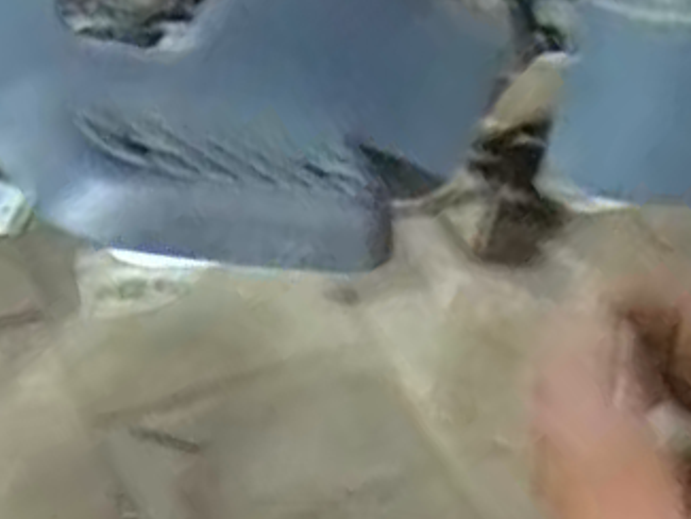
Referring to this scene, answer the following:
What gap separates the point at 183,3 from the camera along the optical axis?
577 millimetres

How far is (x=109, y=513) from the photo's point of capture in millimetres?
810

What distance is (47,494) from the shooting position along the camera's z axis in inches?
31.96

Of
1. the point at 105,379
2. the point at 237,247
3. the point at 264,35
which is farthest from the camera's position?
the point at 105,379

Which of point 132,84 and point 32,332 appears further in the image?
point 32,332

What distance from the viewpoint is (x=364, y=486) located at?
854mm

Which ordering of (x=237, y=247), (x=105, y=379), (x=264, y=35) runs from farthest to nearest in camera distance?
(x=105, y=379) > (x=264, y=35) > (x=237, y=247)

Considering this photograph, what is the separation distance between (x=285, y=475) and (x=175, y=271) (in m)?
0.23

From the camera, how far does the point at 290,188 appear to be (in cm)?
55.1

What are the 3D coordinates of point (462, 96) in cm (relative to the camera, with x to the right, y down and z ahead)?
(5.8, -8.1, 66.8)

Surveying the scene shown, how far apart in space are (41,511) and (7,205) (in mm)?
247

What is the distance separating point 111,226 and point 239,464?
0.36 m

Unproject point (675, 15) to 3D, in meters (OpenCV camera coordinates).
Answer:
(0.152, -0.113, 0.626)

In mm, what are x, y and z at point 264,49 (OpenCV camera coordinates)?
(-37, -95, 601)

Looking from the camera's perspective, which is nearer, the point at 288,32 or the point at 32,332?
the point at 288,32

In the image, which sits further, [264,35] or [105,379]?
[105,379]

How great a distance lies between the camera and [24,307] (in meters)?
0.90

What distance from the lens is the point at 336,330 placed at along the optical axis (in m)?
0.92

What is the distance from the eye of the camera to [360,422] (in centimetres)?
87.9

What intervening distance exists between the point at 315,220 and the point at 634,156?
19.8 cm

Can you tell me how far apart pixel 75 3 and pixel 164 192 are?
0.10m

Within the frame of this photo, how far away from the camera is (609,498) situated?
24.5 centimetres

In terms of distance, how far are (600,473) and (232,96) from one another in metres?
0.38
